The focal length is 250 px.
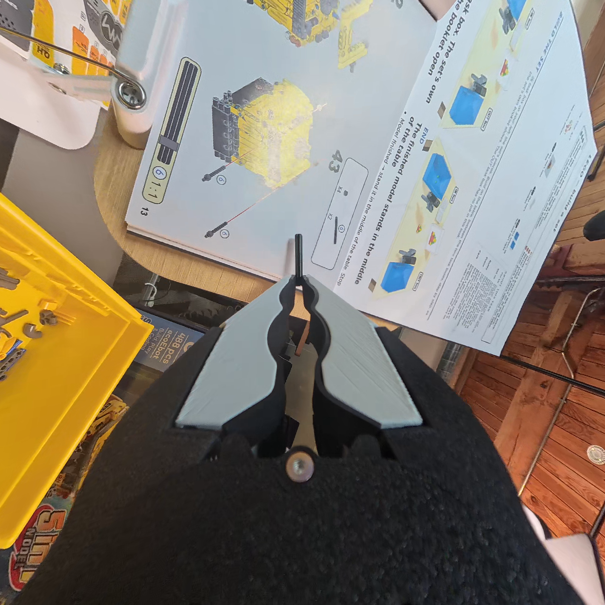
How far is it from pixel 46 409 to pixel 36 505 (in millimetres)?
80

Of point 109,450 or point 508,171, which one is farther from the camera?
point 508,171

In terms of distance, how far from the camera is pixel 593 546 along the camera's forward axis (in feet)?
0.471

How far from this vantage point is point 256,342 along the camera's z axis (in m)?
0.088

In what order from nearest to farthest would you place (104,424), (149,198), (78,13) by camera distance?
(149,198) < (78,13) < (104,424)

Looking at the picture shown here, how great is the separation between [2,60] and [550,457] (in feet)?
11.707

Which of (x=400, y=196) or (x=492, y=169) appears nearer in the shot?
(x=400, y=196)

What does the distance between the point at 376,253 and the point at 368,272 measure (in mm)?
15

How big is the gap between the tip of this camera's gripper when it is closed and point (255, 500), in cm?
11.8

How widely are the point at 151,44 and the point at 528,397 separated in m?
3.303

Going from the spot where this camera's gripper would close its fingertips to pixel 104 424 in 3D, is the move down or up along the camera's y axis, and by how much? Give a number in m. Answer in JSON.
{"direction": "down", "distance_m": 0.146}

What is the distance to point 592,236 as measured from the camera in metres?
2.049

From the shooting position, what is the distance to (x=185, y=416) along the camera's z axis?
0.065 meters

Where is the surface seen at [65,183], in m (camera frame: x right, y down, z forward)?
(-0.237, -0.118, 0.253)

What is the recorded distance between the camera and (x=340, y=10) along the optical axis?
138mm

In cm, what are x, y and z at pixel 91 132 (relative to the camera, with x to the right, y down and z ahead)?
(-21.1, -17.0, 25.4)

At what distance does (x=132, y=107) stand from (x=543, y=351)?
3.296m

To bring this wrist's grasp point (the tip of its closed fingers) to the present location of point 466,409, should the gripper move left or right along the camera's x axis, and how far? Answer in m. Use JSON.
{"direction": "right", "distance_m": 0.043}

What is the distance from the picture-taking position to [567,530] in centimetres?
198.3

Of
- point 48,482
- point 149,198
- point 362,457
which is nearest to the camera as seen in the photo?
point 362,457

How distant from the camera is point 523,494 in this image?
2.376m

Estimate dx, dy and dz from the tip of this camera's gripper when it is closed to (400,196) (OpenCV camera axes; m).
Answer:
(0.072, -0.063, 0.033)

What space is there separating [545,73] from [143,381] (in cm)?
48.5

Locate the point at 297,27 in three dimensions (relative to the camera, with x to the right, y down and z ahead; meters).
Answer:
(-0.003, -0.144, 0.133)

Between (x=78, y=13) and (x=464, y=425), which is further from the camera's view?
(x=78, y=13)

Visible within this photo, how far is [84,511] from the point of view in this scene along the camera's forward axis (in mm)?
49

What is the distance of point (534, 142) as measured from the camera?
0.772ft
